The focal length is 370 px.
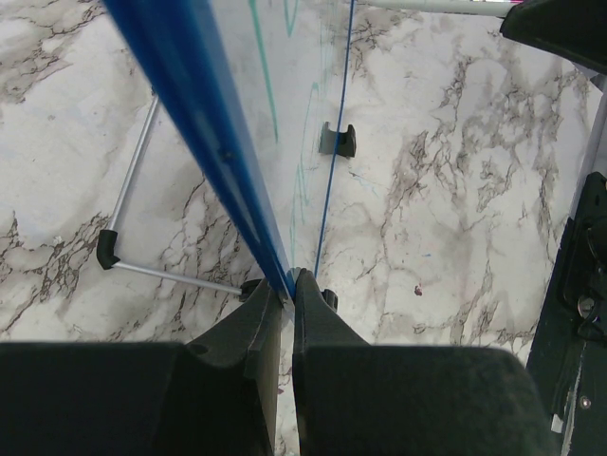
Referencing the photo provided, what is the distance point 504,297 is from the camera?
370 mm

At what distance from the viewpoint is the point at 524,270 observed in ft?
1.28

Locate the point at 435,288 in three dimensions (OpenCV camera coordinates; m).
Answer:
(0.119, 0.051, 0.342)

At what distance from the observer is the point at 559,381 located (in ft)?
1.21

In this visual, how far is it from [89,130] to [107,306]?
0.414 feet

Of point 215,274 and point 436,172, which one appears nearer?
point 215,274

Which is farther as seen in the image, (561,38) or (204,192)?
(204,192)

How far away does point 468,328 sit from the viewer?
344 mm

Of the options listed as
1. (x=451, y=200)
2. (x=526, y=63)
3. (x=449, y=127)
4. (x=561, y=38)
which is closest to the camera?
(x=561, y=38)

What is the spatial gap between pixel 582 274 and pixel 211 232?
1.339ft

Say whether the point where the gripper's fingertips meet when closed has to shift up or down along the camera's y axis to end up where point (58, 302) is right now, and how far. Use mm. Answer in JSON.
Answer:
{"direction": "down", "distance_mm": 25}

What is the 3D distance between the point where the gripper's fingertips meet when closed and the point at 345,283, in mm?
167

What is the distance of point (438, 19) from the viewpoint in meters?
0.44

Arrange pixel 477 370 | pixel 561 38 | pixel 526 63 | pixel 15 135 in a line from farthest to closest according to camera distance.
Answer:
pixel 526 63, pixel 15 135, pixel 561 38, pixel 477 370

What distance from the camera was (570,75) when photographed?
0.52 metres

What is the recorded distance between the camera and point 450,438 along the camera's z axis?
0.092 ft

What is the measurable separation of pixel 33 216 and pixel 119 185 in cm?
5.6

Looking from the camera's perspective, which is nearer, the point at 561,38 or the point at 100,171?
the point at 561,38

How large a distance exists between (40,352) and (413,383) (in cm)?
3.2

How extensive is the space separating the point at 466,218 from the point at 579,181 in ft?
0.69

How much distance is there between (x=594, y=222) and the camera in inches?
17.23

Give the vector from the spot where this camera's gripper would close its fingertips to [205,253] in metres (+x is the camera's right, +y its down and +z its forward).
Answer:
(-0.068, -0.004, 0.124)

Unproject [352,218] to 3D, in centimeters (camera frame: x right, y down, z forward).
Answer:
(4.0, -1.3, 32.8)

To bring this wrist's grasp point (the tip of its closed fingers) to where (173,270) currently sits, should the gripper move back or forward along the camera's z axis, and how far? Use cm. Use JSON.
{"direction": "forward", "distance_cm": 11.4}

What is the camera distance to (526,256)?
39.7 centimetres

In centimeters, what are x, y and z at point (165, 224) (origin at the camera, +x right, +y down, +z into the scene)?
(-10.2, -0.6, 26.9)
